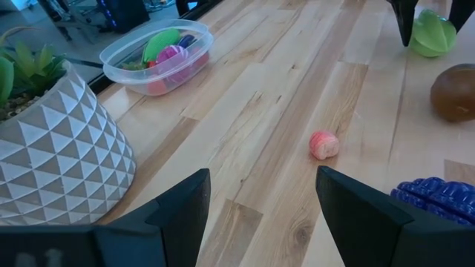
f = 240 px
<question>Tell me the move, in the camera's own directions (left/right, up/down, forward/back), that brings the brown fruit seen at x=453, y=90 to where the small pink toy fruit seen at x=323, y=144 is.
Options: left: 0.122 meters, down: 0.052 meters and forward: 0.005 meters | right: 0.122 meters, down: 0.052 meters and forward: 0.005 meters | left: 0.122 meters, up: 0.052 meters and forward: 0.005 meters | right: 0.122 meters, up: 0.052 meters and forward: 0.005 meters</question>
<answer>left: 0.122 meters, down: 0.052 meters and forward: 0.005 meters</answer>
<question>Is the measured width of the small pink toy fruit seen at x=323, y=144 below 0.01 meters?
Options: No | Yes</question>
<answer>No</answer>
